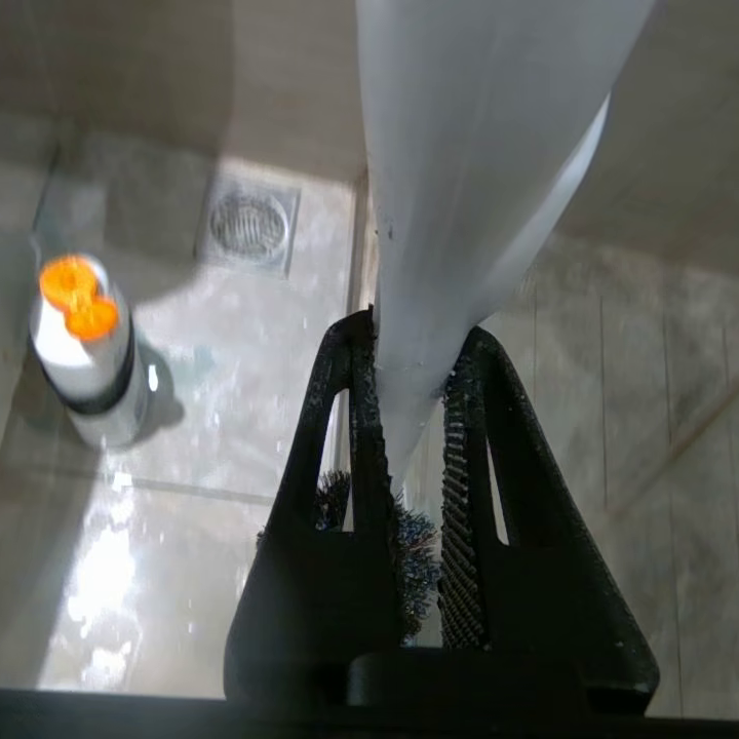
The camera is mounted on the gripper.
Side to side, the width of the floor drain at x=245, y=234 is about 97 mm.
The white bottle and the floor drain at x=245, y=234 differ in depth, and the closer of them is the white bottle.
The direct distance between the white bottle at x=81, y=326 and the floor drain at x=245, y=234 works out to 361 mm.
